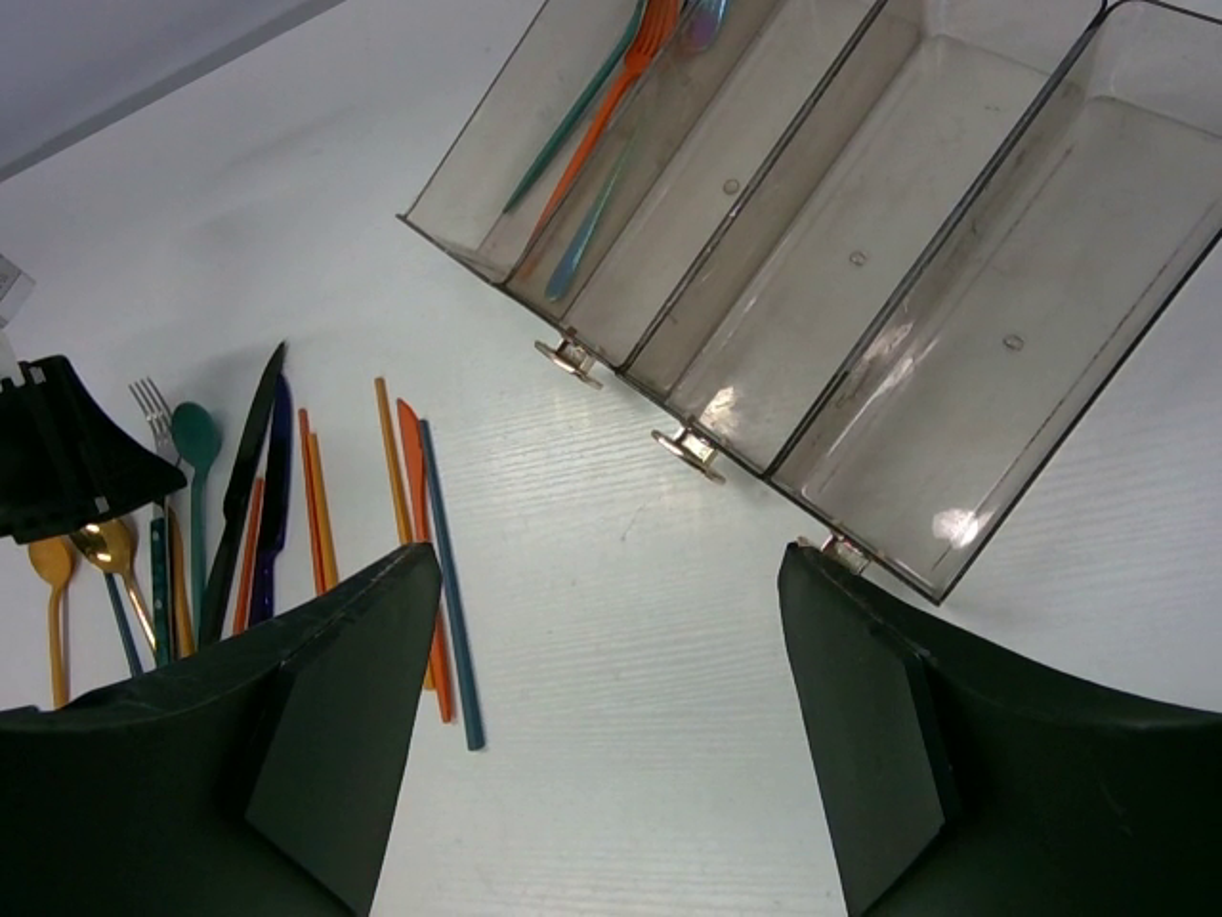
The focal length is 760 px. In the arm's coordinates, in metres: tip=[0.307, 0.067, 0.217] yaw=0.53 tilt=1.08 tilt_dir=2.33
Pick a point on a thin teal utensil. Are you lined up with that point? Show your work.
Thin teal utensil: pixel (587, 96)
Spot straight below the gripper: (795, 577)
Offset right in the picture ≈ -0.101 m
Offset up in the picture ≈ 0.269 m
Picture right, in the arm's axes = (cos(yaw), sin(yaw)) = (cos(0.53), sin(0.53)) = (0.863, 0.506)
Picture up, in the arm's axes = (-sin(yaw), cos(yaw)) = (-0.506, 0.863)
Move = offset right * picture right + offset up * picture up = -0.101 * (0.863, 0.506) + 0.269 * (-0.506, 0.863) = (-0.223, 0.181) m
New position = tip + move = (0.307, 0.067) + (-0.223, 0.181) = (0.084, 0.248) m
Length of the move = sqrt((-0.223)^2 + 0.181^2) = 0.287 m
Lined up (within 0.02 m)? 0.287 >= 0.02, so no
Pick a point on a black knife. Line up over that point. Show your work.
Black knife: pixel (218, 591)
Spot straight below the gripper: (795, 577)
Offset right in the picture ≈ -0.365 m
Offset up in the picture ≈ -0.006 m
Picture right, in the arm's axes = (cos(yaw), sin(yaw)) = (cos(0.53), sin(0.53)) = (0.863, 0.506)
Picture up, in the arm's axes = (-sin(yaw), cos(yaw)) = (-0.506, 0.863)
Move = offset right * picture right + offset up * picture up = -0.365 * (0.863, 0.506) + (-0.006) * (-0.506, 0.863) = (-0.312, -0.190) m
New position = tip + move = (0.307, 0.067) + (-0.312, -0.190) = (-0.005, -0.123) m
Length of the move = sqrt((-0.312)^2 + (-0.190)^2) = 0.365 m
Lined up before moving (within 0.02 m)? 0.365 >= 0.02, so no
